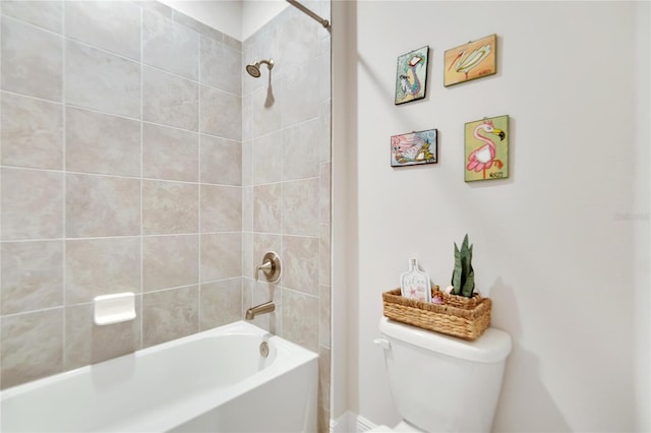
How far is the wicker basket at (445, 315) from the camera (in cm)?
94.5
